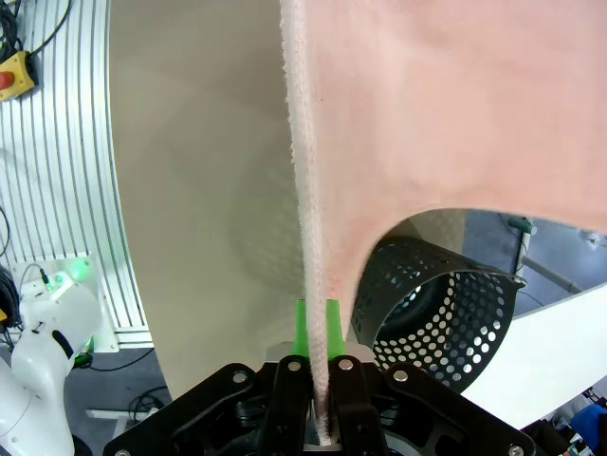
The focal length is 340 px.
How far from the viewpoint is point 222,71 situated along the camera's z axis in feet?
1.478

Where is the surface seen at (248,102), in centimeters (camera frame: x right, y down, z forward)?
(-8.2, -19.3, 47.2)

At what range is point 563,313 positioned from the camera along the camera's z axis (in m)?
0.795

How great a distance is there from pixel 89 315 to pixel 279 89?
57.9cm

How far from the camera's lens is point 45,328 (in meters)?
0.474

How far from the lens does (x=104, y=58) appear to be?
0.511 metres

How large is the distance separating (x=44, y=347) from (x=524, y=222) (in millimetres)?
2103

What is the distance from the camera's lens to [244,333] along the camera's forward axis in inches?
23.23

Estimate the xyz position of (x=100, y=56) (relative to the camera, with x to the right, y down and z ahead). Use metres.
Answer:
(-0.390, -0.338, 0.508)

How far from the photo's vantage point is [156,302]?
1.770ft

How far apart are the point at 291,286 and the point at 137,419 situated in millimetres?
1767

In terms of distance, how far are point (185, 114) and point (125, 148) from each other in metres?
0.105

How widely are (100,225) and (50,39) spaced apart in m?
0.410

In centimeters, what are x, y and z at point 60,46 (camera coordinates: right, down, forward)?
(-48.4, -37.2, 47.8)

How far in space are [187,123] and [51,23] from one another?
16.92 inches

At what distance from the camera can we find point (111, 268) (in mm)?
640

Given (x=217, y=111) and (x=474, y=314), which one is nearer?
(x=217, y=111)

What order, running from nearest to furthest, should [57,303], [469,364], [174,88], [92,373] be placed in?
1. [174,88]
2. [469,364]
3. [57,303]
4. [92,373]

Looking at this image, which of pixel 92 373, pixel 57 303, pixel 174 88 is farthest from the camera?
pixel 92 373

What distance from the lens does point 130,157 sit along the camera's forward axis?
46.2 cm

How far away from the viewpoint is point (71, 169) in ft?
1.849

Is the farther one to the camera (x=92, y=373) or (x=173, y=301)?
(x=92, y=373)

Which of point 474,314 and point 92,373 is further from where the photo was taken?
point 92,373
